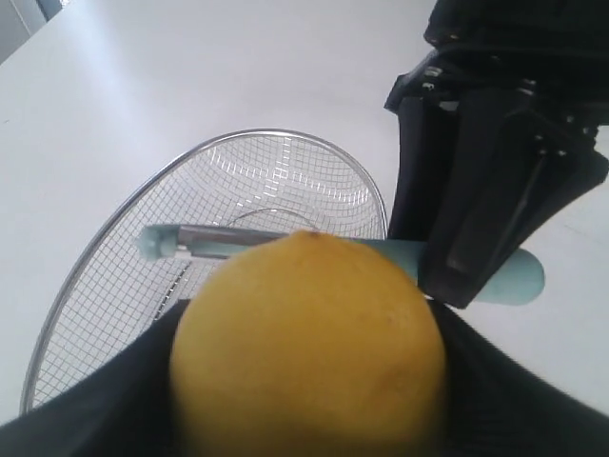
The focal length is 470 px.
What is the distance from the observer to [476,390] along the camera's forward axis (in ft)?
0.27

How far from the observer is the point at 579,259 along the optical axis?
15.60 inches

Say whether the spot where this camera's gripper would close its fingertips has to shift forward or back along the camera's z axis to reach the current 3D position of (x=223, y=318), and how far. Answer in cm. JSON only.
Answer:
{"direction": "back", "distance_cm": 3.7}

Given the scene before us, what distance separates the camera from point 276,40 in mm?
581

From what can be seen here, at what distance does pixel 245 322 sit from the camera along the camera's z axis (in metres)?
0.08

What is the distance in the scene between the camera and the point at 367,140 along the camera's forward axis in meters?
0.48

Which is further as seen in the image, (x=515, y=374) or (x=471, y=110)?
(x=471, y=110)

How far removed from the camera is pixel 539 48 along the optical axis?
0.15 metres

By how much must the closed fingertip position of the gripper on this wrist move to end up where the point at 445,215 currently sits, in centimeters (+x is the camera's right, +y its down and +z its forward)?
(4.6, -2.9, 3.6)

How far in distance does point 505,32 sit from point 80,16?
0.64 metres

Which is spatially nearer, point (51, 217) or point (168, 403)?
point (168, 403)

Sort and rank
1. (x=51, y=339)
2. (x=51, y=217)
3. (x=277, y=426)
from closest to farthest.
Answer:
(x=277, y=426), (x=51, y=339), (x=51, y=217)

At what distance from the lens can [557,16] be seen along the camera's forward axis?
0.476 feet

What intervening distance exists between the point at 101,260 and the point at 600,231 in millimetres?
414

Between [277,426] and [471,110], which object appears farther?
[471,110]

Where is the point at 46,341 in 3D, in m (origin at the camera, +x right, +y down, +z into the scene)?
(-0.168, 0.088, 0.310)

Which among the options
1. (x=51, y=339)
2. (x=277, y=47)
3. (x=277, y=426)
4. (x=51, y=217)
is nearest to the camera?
(x=277, y=426)

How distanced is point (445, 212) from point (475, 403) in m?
0.08

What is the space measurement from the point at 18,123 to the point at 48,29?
0.18 meters

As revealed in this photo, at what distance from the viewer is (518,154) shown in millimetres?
147

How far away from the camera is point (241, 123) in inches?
19.64

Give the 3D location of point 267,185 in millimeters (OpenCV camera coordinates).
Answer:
(-31, -20, 419)

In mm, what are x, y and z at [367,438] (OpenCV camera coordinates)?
(10, 36, 74)

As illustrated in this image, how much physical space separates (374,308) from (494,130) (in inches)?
3.55

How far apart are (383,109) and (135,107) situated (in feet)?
0.89

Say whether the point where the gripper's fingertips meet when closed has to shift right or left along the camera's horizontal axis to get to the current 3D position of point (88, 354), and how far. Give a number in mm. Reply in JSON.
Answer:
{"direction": "left", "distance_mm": 157}

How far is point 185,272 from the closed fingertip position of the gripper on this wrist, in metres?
0.29
